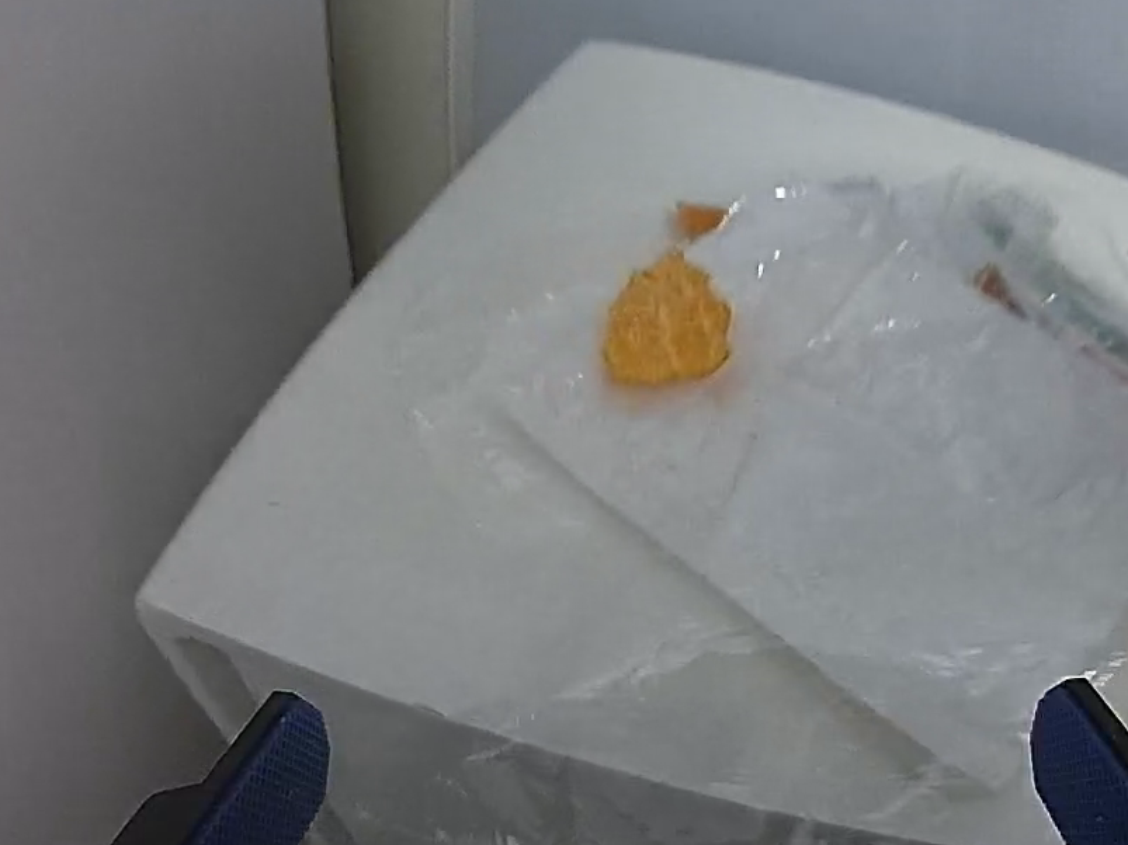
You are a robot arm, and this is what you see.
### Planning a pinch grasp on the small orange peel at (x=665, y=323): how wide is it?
It's about 3.0 centimeters across.

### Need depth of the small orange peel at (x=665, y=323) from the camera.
Close to 20.8 centimeters.

